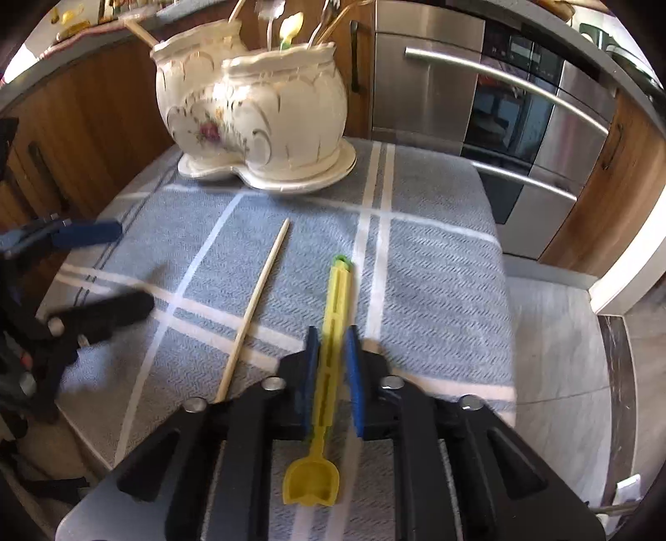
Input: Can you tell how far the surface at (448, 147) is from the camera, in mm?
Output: 463
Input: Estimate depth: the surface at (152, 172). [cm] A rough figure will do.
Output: 26
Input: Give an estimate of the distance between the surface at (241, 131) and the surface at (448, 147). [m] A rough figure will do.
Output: 0.48
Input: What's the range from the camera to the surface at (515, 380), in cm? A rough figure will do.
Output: 11
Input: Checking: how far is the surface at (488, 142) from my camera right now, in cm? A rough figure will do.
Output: 42
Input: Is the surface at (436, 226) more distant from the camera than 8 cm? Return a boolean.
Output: true
